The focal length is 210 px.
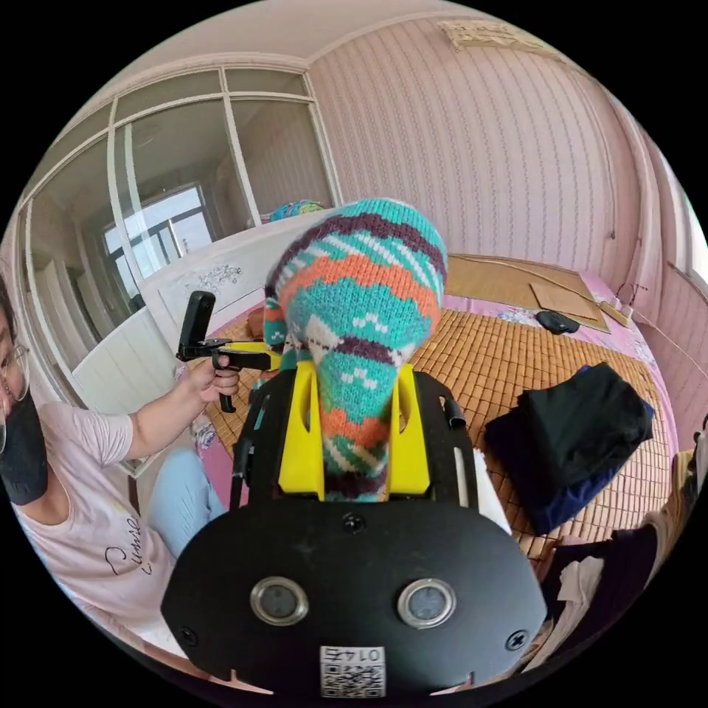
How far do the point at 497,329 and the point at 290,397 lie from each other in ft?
2.35

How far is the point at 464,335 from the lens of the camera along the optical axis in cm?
60.2

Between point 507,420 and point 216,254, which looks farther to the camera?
point 216,254

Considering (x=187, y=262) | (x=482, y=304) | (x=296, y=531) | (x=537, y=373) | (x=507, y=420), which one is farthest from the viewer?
(x=187, y=262)

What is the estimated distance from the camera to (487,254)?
1318 millimetres

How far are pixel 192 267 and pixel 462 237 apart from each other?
1.98m

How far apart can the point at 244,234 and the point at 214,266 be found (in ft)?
1.01

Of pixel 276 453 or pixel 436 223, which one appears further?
pixel 436 223

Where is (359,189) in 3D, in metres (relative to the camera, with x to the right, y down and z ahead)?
(0.042, -1.631, 1.561)

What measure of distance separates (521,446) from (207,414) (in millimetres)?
791

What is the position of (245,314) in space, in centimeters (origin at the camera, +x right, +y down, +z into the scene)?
(-72.5, -31.5, 124.8)

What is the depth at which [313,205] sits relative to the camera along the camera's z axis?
5.261 feet

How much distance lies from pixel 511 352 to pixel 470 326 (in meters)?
0.17

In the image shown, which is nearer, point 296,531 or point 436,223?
point 296,531

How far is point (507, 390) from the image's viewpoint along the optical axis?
1.333ft

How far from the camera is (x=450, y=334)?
62.0 cm

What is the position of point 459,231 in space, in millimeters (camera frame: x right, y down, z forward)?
(836, -1043, 1351)

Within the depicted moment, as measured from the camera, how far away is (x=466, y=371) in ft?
1.59

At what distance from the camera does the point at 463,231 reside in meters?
1.33

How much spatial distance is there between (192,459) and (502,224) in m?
2.11

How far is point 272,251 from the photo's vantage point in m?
1.35

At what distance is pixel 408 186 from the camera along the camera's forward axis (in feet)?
4.35

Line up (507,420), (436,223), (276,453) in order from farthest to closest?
(436,223) → (507,420) → (276,453)
